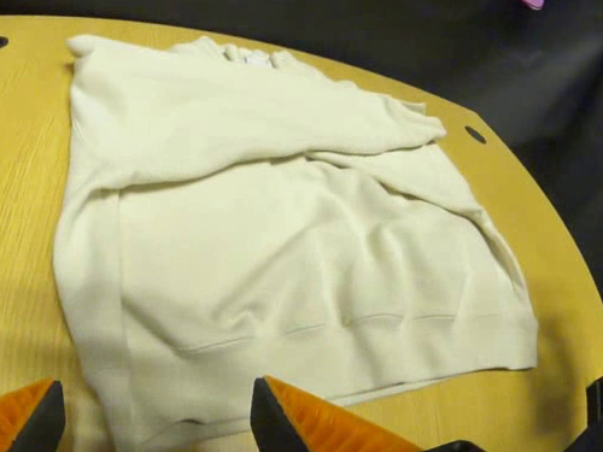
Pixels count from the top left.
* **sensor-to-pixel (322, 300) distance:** 8.9 in
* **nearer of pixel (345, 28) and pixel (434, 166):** Pixel (434, 166)
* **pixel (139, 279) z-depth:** 7.3 in
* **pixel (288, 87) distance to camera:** 16.2 in
